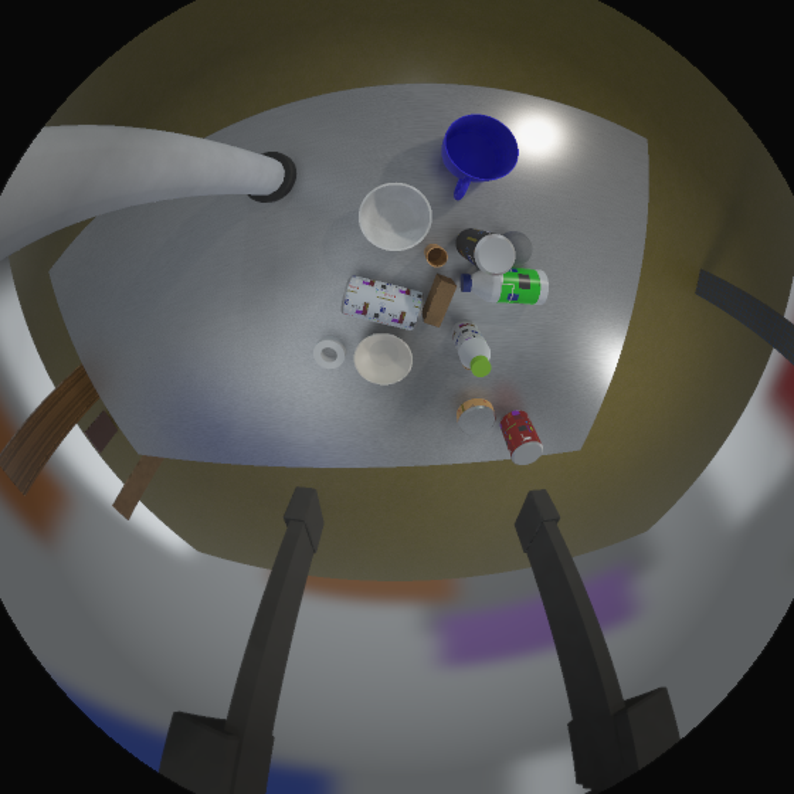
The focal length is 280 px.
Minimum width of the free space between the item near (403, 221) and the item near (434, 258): 1.7 centimeters
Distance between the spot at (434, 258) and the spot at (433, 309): 8.9 centimeters
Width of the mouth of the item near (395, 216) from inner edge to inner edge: 9.6 centimeters
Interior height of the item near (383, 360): 2.7 centimeters
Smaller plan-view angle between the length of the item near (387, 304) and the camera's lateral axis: 15 degrees
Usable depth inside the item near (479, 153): 7.8 centimeters
